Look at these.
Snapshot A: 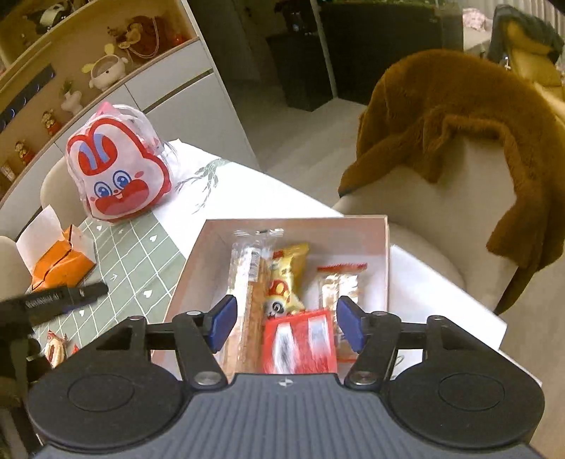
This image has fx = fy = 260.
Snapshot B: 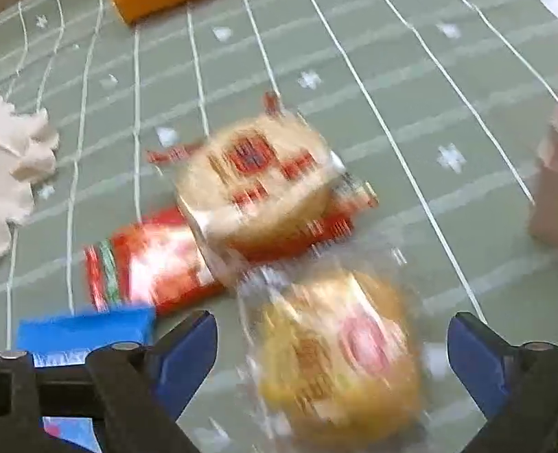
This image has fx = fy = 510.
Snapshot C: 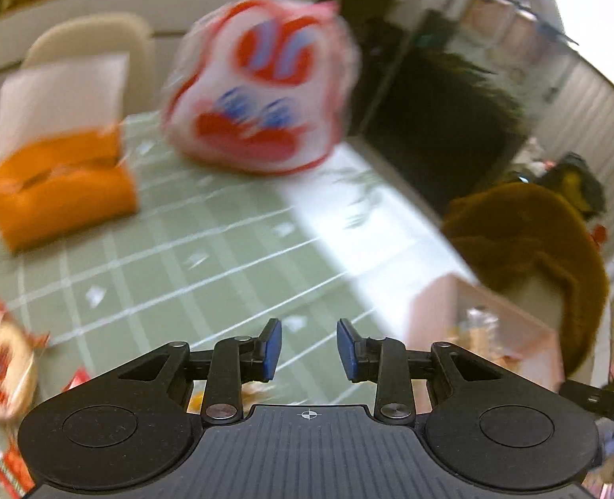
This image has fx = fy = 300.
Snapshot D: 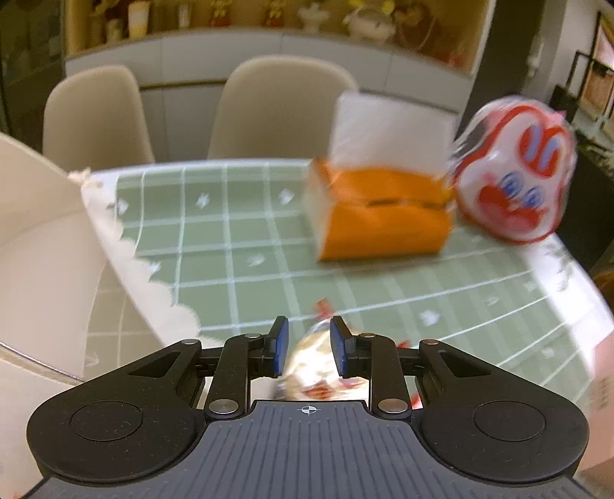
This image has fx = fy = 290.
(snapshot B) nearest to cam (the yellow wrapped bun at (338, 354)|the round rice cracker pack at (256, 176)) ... the yellow wrapped bun
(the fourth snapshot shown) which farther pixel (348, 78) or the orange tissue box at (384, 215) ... pixel (348, 78)
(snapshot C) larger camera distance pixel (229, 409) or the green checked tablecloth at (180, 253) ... the green checked tablecloth at (180, 253)
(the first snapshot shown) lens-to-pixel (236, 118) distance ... 1.37 m
